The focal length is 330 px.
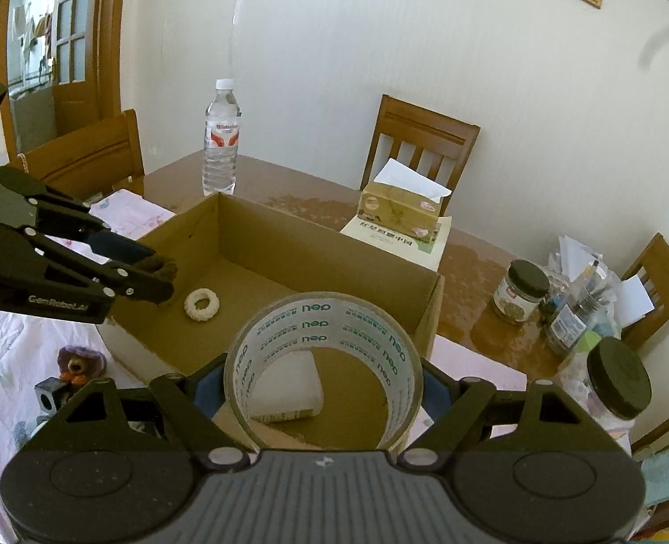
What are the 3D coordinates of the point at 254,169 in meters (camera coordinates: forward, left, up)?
(0.696, 0.177, 0.230)

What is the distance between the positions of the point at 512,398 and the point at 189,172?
723 millimetres

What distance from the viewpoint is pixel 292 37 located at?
1.117 meters

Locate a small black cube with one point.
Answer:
(50, 397)

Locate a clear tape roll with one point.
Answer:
(326, 335)

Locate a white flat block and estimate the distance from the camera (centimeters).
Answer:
(287, 388), 27.5 centimeters

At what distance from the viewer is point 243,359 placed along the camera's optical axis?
0.125 m

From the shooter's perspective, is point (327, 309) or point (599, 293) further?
point (599, 293)

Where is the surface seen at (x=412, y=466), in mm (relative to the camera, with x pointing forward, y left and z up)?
(51, -14, -35)

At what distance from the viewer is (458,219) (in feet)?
4.216

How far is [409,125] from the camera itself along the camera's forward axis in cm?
113.2

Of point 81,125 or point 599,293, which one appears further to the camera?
point 81,125

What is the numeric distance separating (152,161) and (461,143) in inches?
70.25

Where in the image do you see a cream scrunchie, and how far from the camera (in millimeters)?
(201,305), 373 millimeters

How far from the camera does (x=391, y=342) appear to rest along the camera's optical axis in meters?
0.137

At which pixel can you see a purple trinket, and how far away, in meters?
(79, 363), 0.245 meters

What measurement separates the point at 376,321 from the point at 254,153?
5.060ft

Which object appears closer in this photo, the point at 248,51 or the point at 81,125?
the point at 248,51

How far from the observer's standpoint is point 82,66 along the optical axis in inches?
52.59

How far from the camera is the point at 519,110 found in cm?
95.7

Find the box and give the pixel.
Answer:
(318,250)

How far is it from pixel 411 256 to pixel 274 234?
0.222 meters

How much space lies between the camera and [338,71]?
1144 millimetres
